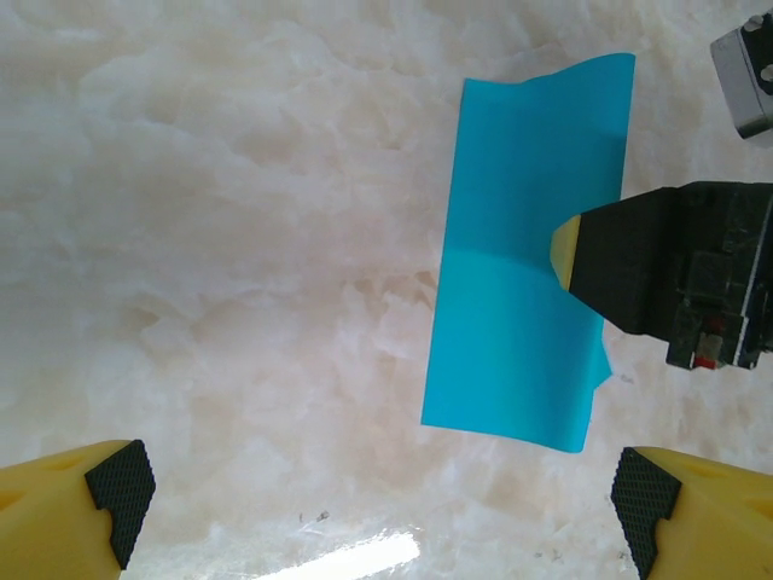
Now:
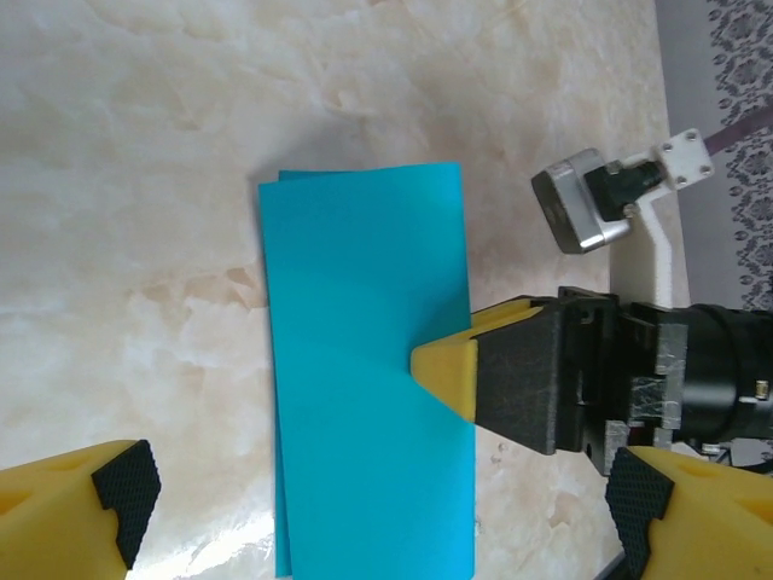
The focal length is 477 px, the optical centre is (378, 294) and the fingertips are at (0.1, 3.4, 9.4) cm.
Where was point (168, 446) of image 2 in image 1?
[363, 423]
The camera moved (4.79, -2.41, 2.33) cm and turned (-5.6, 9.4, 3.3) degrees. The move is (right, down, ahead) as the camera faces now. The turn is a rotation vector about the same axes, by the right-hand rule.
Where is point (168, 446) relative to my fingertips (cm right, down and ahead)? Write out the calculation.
Match in image 1: (363, 423)
Lens distortion: small
Corrected for the turn = (363, 423) rotated by (5.6, -9.4, -3.3) degrees = (291, 379)
Shift in x = 291 - 168 = 123 px
Pixels from centre = 291 - 378 = -87 px
Depth = (focal length · move right - pixels from centre · move ahead) / shift = (477 · 4.79 - (-87) · 2.33) / 123 = (2284.83 - (-202.71)) / 123 = 2487.54 / 123 = 20.2 cm
Right of the camera = (x - centre x) · depth / focal length = (168 - 378) · 20.2 / 477 = -8.9 cm
Down from the camera = (y - centre y) · depth / focal length = (446 - 294) · 20.2 / 477 = 6.4 cm
Offset = (right, down, depth) - fingertips = (-8.9, 6.4, 20.2) - (0.1, 3.4, 9.4) = (-9.0, 3.0, 10.8) cm
Between the fingers? no
